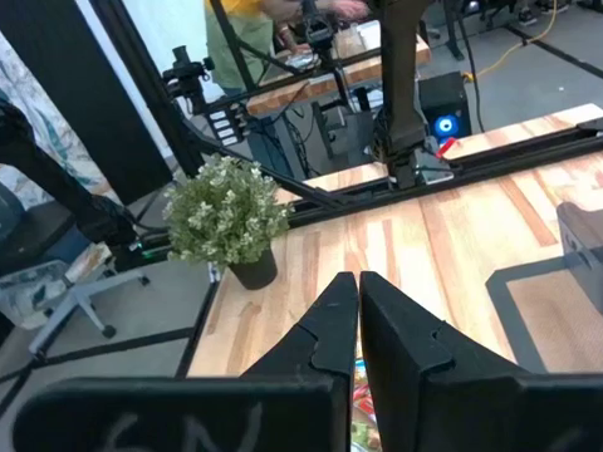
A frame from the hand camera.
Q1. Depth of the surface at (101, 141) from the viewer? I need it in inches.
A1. 128.1

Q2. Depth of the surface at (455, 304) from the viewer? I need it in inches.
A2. 20.4

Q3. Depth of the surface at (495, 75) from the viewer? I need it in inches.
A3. 133.6

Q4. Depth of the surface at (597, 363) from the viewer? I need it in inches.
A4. 15.4

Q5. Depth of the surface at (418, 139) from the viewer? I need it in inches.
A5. 26.9

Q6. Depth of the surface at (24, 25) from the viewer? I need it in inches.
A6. 110.6

